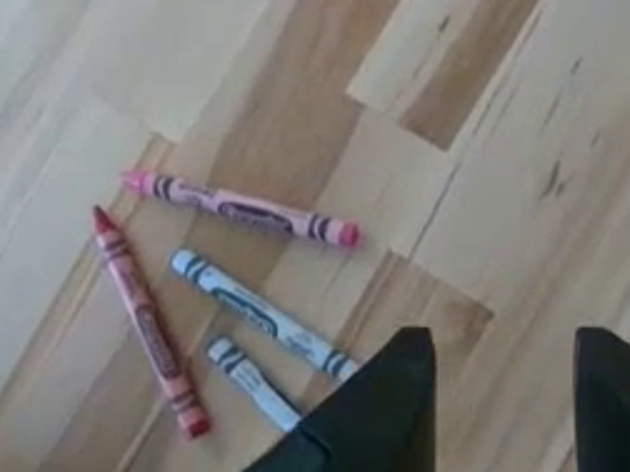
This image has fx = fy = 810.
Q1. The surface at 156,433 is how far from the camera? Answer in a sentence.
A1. The distance between the lens and the surface at 156,433 is 30.3 centimeters.

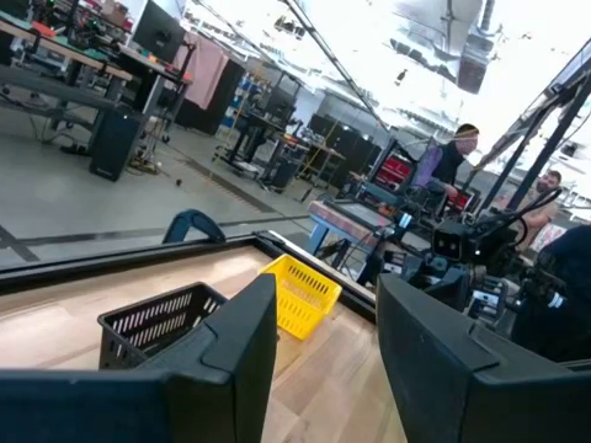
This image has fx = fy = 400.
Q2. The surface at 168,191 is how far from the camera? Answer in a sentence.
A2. The distance between the lens and the surface at 168,191 is 386.1 centimeters.

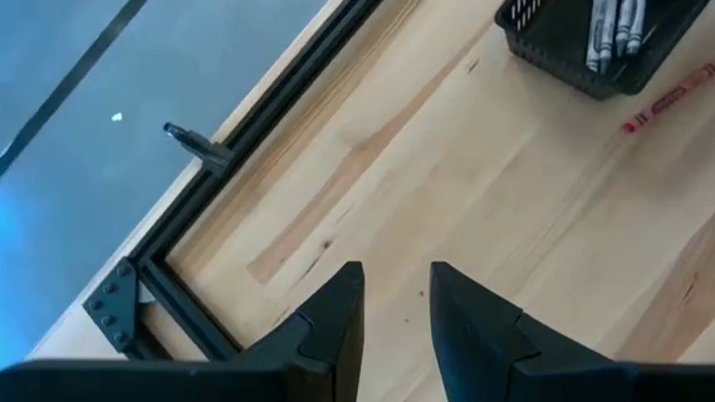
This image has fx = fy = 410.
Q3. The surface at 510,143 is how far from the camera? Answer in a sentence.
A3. The distance between the lens and the surface at 510,143 is 33.1 centimeters.

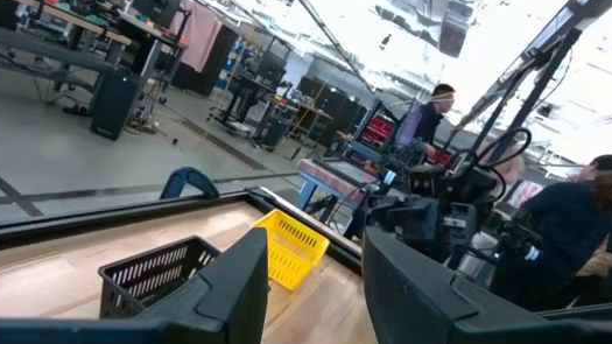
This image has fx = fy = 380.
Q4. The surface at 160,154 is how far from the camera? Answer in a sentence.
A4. The distance between the lens and the surface at 160,154 is 361.9 centimeters.

